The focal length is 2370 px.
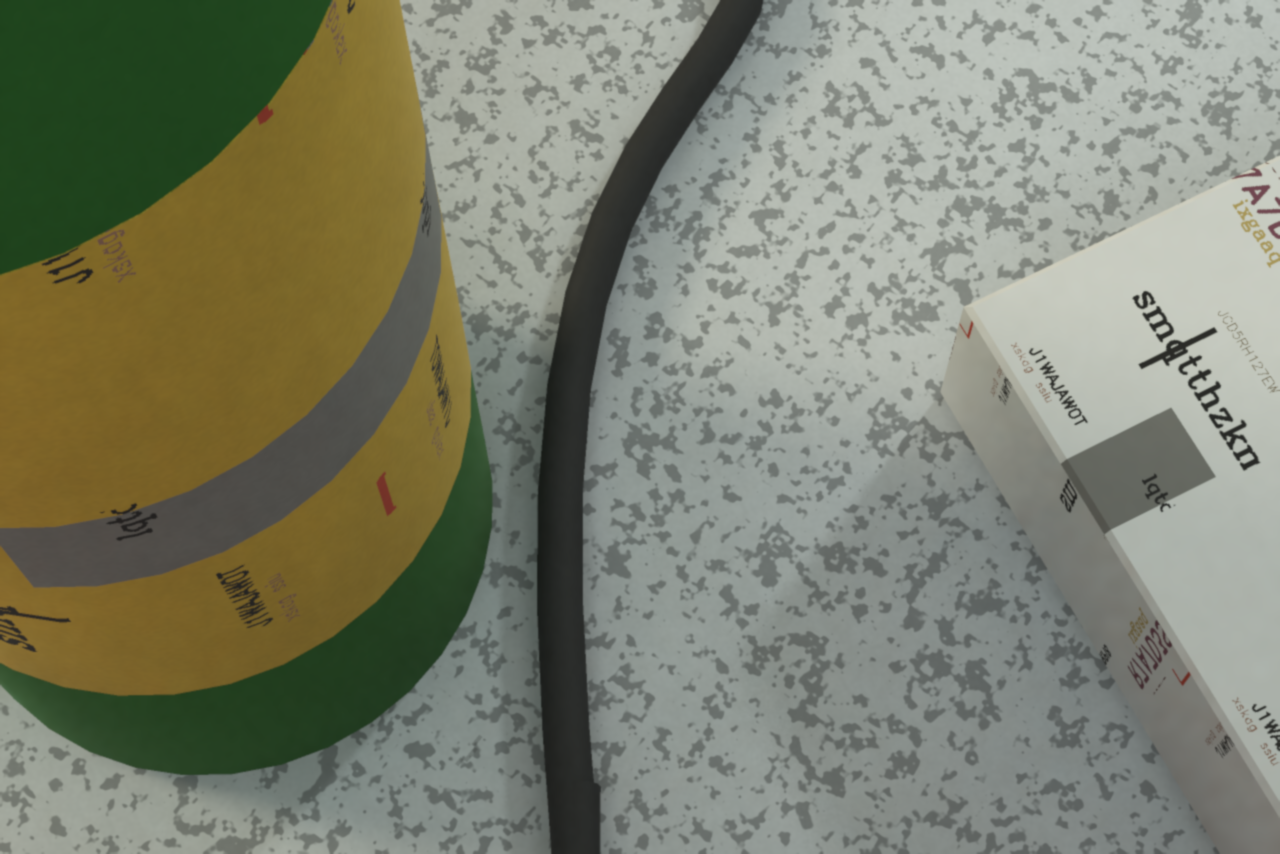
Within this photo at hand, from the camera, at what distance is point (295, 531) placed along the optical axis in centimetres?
24.9

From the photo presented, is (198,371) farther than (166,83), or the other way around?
(198,371)

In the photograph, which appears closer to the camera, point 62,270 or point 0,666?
point 62,270

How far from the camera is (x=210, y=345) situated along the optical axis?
0.204 meters

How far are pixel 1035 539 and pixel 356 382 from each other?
0.124m

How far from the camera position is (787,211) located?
1.141 feet

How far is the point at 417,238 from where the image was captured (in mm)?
238

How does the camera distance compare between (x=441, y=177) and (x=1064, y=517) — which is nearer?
(x=1064, y=517)

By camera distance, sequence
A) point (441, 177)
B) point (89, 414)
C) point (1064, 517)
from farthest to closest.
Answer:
1. point (441, 177)
2. point (1064, 517)
3. point (89, 414)

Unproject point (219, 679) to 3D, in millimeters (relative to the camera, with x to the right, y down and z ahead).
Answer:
(-49, 30, 278)

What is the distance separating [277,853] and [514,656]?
0.041 m

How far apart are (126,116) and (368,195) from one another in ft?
0.153

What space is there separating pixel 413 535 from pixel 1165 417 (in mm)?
97

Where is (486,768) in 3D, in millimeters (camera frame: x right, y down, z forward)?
(-21, 46, 317)

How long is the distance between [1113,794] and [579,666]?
0.073m

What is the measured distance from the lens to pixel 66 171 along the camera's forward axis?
170 millimetres

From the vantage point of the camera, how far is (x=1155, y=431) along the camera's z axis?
0.301 meters

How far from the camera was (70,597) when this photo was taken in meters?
0.245

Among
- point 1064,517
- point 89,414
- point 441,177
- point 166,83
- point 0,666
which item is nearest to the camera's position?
point 166,83

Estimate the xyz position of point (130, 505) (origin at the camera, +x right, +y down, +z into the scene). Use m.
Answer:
(-0.048, 0.007, 0.224)

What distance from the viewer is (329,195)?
204 millimetres

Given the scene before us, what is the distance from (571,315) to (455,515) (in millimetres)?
49

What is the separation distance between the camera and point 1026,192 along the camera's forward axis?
1.143 ft
